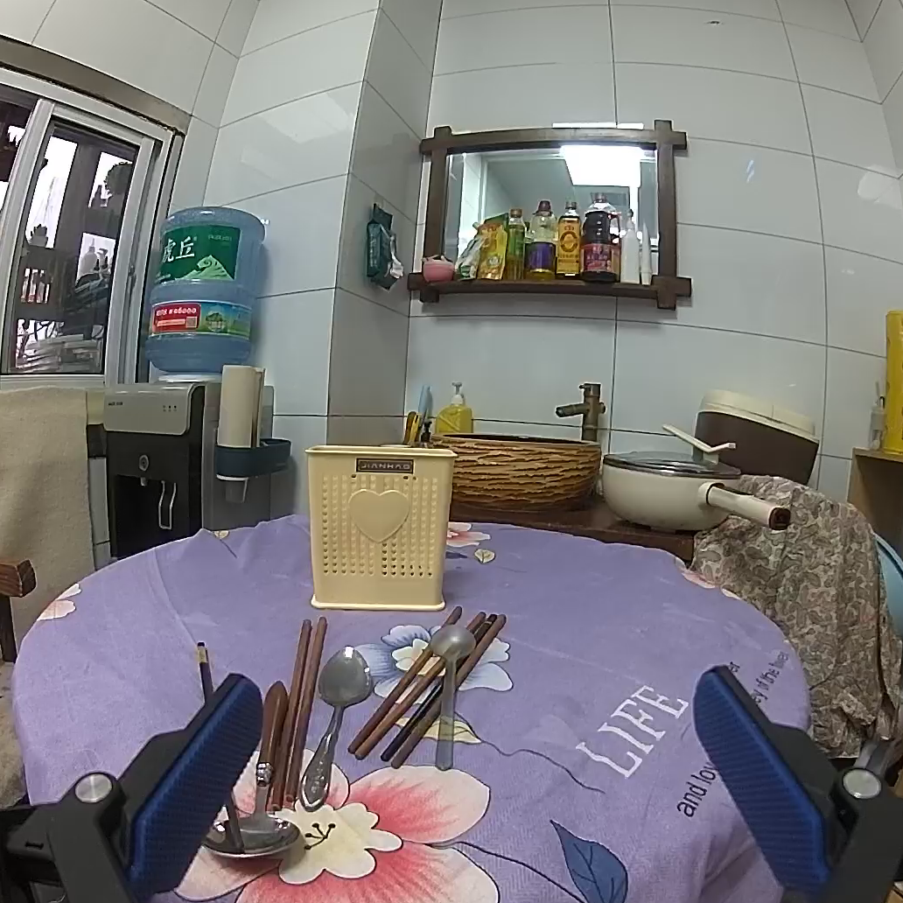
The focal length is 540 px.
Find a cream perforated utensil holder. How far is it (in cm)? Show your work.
Pixel: (381, 527)
Edge pixels: (311, 526), (446, 530)
Size in the image = sqrt((446 - 311)^2 + (530 - 526)^2) = 135 px
Actual size ≈ 12.8 cm
Depth = focal length * actual size / size in the image = 540 * 12.8 / 135 = 51.2 cm
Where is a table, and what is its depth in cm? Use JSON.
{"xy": [570, 805], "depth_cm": 24.0}
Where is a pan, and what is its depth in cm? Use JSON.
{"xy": [666, 486], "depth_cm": 90.6}
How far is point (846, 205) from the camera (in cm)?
104.6
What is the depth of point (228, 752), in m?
0.089
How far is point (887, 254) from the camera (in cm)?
103.7
